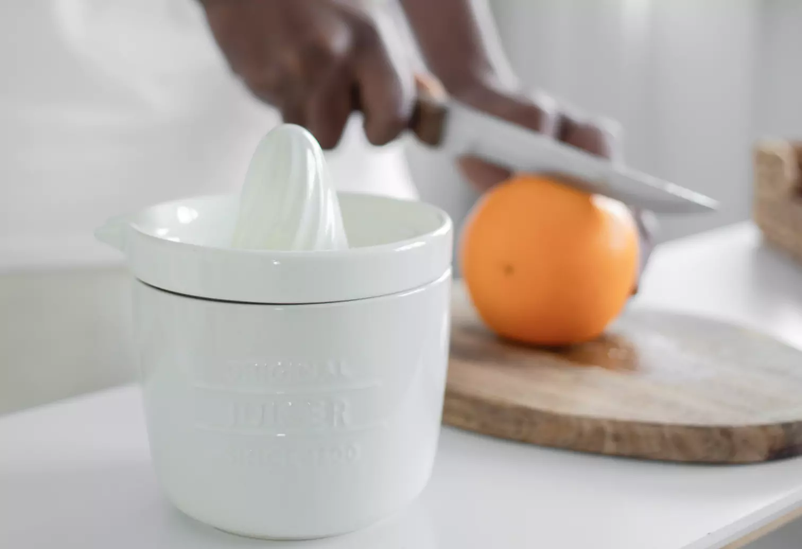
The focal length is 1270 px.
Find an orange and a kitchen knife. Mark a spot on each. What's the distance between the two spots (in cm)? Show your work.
Orange: pixel (548, 260), depth ≈ 56.7 cm
Kitchen knife: pixel (543, 156), depth ≈ 57.3 cm
Offset across the image ≈ 4.8 cm
Depth offset = 57.3 - 56.7 = 0.6 cm
Total distance = √(offset across the image² + depth offset²) = √(4.8² + 0.6²) = 4.8 cm
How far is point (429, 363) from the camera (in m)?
0.443
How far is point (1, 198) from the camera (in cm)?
61.1
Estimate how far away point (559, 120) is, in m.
0.651
